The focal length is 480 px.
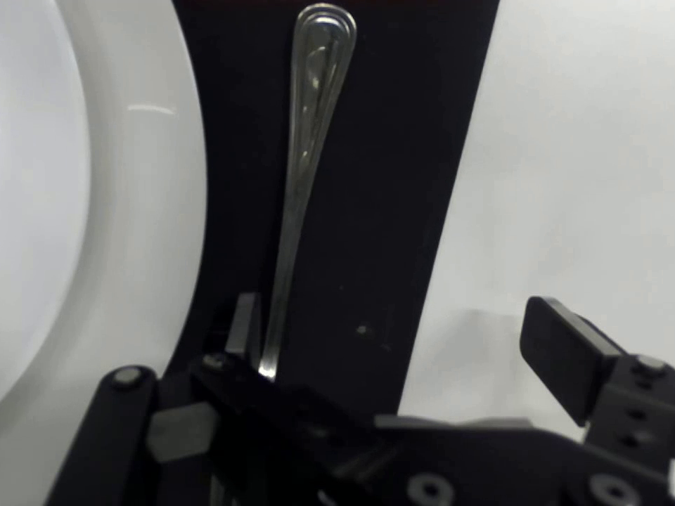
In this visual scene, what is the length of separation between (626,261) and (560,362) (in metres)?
0.06

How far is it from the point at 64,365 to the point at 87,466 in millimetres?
57

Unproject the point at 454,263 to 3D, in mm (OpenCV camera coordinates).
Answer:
(39, 4, 166)

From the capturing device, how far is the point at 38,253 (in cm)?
11.9

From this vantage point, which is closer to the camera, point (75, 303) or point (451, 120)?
point (75, 303)

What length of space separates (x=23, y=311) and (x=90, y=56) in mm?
68

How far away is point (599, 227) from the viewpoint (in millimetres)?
173

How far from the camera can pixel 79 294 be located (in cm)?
12.2

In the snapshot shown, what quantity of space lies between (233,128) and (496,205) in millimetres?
89

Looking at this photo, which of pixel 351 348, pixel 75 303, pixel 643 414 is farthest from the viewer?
pixel 351 348

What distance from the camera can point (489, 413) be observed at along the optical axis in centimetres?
18.1

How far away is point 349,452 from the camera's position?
0.08m

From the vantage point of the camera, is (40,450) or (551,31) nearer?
(40,450)

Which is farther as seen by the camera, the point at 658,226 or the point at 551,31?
the point at 658,226

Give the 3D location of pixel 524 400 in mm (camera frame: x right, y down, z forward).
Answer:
(68, 54, 182)

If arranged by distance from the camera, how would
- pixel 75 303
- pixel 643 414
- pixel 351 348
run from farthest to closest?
pixel 351 348 → pixel 75 303 → pixel 643 414

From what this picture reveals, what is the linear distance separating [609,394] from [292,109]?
109 millimetres

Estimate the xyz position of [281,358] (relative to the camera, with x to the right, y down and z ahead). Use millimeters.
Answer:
(-19, 36, 162)

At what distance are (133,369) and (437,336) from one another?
0.340 ft

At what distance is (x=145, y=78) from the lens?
0.12 metres

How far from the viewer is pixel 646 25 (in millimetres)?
161

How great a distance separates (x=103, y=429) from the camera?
0.09m

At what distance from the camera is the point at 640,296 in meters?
0.18
